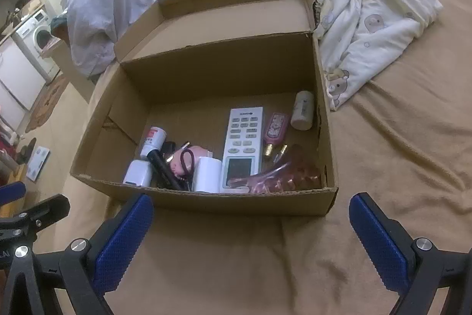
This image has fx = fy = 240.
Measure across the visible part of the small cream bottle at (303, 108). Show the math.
Real size ~ 5.5 cm
Endpoints: (300, 130), (307, 90)
Size in the image = sqrt((307 - 300)**2 + (130 - 90)**2) = 41 px
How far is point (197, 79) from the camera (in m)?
0.333
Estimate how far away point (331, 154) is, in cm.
17.4
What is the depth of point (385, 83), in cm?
31.2
